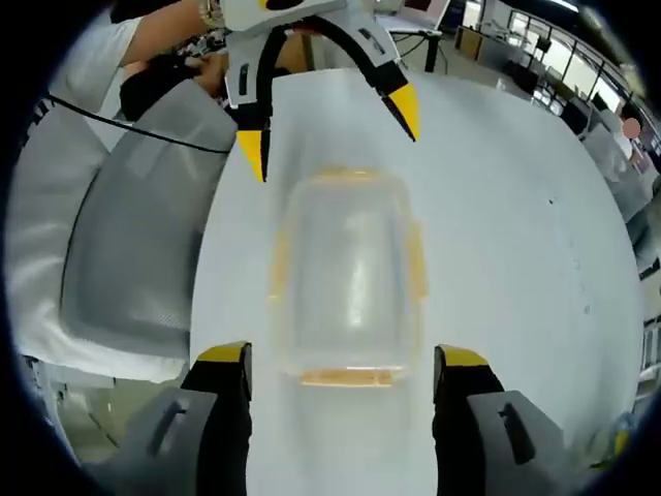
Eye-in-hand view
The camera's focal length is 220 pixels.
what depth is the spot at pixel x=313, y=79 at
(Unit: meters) 0.452 m
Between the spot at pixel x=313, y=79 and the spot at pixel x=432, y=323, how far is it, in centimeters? 61.7 cm
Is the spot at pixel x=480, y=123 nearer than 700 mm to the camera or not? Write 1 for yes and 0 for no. 1
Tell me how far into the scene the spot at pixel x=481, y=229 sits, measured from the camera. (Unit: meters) 0.249 m
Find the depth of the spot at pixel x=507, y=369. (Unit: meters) 0.176 m
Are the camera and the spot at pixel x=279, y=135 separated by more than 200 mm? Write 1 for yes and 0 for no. 1
